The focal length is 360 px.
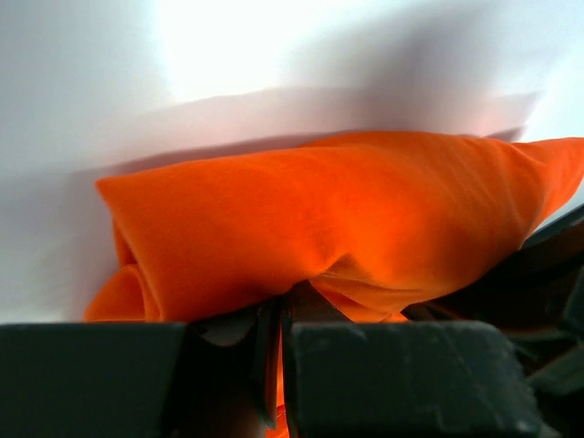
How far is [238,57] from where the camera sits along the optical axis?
0.285 feet

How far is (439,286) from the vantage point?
0.456ft

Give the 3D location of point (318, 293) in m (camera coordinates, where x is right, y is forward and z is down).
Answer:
(0.007, 0.100, 0.019)

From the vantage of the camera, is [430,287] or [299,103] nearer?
[299,103]

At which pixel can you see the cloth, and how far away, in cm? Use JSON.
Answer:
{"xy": [310, 228], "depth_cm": 10.6}

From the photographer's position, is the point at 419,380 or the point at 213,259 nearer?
the point at 419,380

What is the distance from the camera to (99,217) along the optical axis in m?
0.099

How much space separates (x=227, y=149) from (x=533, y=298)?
0.117 metres

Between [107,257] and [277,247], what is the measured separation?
0.054 m

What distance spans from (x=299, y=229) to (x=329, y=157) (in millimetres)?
27

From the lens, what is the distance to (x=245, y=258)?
0.318ft

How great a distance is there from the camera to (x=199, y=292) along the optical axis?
0.304 feet

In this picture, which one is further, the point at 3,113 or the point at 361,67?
the point at 361,67

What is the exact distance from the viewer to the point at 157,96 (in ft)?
0.273

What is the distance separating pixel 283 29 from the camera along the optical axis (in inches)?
3.48

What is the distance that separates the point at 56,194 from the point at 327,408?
8.8 centimetres

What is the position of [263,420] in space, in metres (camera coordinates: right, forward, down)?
(-0.008, 0.089, 0.049)

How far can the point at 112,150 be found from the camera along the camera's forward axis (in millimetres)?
87
